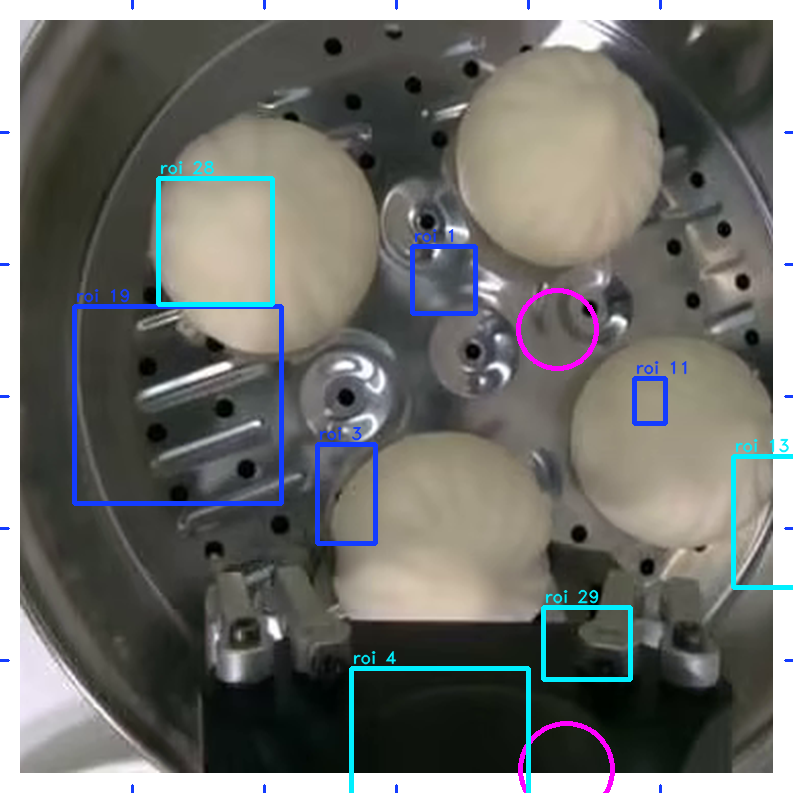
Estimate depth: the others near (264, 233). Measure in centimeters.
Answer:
20.2
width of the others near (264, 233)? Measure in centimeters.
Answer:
7.1
